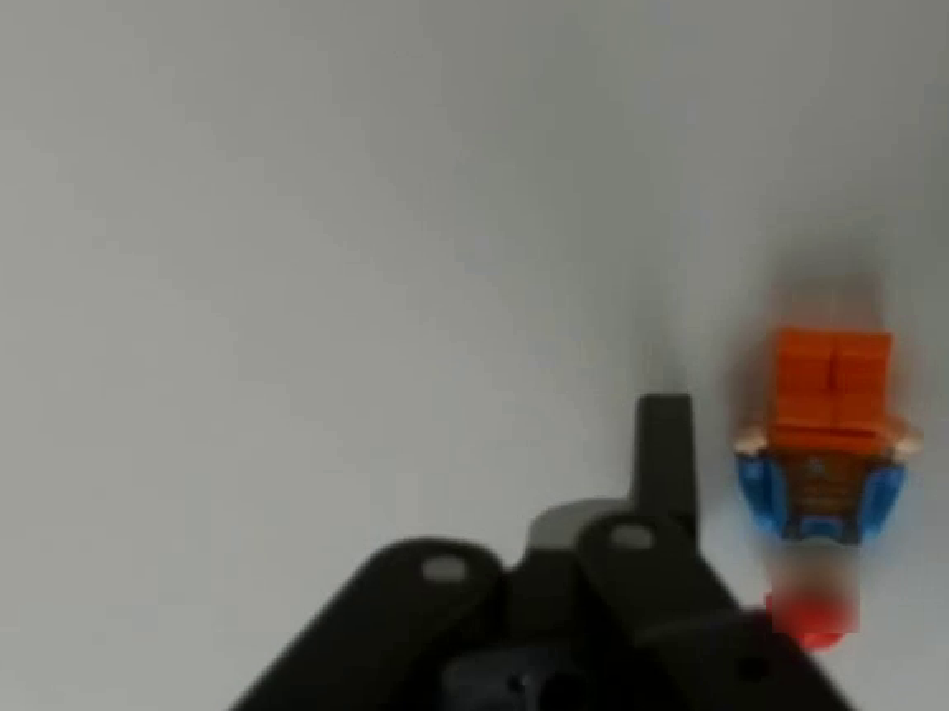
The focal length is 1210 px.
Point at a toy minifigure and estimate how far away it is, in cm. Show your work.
Pixel: (827, 449)
Endpoints: (736, 451), (892, 506)
Size in pixels = √((892 - 736)² + (506 - 451)²) = 165 px
True size ≈ 2.2 cm
Distance = focal length · true size / size in pixels = 1210 · 2.2 / 165 = 16.1 cm
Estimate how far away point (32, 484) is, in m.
0.172
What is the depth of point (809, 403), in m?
0.163
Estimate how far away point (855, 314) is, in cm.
17.0
